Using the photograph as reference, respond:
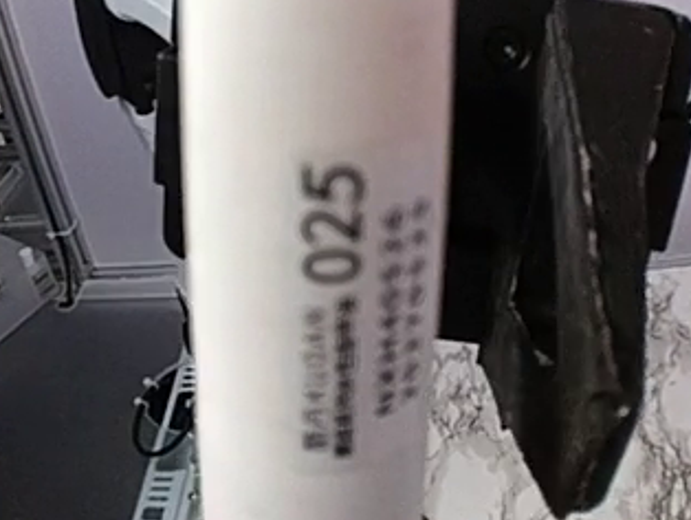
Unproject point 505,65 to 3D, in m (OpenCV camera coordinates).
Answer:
(0.028, -0.033, 0.127)

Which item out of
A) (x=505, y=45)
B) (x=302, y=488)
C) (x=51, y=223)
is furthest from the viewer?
(x=51, y=223)

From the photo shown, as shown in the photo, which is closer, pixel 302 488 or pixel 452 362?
pixel 302 488

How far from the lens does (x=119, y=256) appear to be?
2.984 ft

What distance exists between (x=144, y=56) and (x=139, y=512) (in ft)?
1.298

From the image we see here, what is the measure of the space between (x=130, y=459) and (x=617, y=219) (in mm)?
672

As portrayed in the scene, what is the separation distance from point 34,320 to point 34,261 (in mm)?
71

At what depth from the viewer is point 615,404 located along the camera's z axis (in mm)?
66

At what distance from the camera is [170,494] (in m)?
0.644

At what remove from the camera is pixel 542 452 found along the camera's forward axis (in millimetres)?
84

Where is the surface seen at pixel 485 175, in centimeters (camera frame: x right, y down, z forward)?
(2.6, -1.5, 13.9)

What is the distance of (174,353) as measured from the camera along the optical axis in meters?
0.792

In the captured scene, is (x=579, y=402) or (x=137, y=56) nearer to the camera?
(x=579, y=402)

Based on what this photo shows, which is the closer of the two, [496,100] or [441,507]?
[496,100]

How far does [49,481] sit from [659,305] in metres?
0.634

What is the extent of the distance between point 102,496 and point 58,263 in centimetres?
34.4

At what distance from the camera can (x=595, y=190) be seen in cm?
8.3

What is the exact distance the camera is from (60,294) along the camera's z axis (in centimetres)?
87.9

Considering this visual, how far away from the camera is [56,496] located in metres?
0.647

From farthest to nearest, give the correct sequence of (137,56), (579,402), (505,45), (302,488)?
1. (137,56)
2. (505,45)
3. (579,402)
4. (302,488)

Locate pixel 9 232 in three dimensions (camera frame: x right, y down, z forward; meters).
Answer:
(-0.477, -0.031, 1.013)

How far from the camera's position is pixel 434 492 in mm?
621
